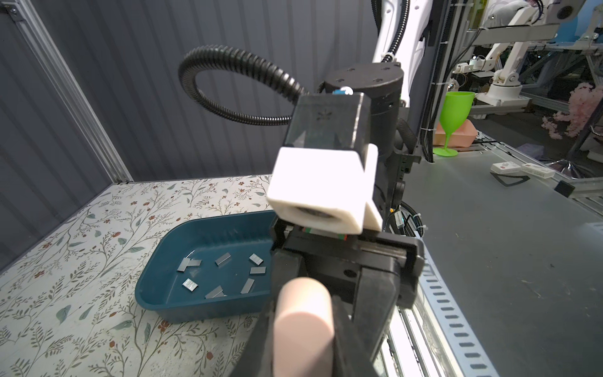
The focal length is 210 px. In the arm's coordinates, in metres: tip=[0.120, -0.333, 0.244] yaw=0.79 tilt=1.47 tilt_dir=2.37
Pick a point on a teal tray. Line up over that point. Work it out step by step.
Teal tray: at (170, 261)
Where the gripper would land: (300, 310)
Gap right in the image ~ -0.252 m
Gap up in the image ~ 0.201 m
Image right, in the arm's axes = (cos(yaw), sin(yaw)) = (cos(0.79), sin(0.79)) = (0.704, 0.710)
Image up, in the arm's axes = (-sin(yaw), cos(yaw)) = (-0.710, 0.704)
Move = gap right * image right + gap up * image up = -0.252 * (0.704, 0.710) + 0.201 * (-0.710, 0.704) = (-0.320, -0.037) m
Target = tip + move = (0.120, -0.333) + (-0.320, -0.037) = (-0.200, -0.370) m
Length of the move = sqrt((-0.320)**2 + (-0.037)**2) = 0.322 m
Lined up before moving (within 0.02 m)? 0.322 >= 0.02, so no
